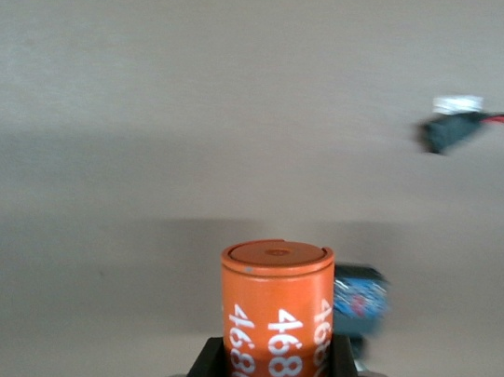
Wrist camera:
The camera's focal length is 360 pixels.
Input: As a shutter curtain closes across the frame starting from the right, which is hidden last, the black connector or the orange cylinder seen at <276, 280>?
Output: The orange cylinder
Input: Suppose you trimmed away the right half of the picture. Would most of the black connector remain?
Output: No
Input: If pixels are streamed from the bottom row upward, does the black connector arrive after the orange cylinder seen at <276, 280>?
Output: Yes
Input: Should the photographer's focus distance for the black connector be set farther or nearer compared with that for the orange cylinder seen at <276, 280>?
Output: Farther
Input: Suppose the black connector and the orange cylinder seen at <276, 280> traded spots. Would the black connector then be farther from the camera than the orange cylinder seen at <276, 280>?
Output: No
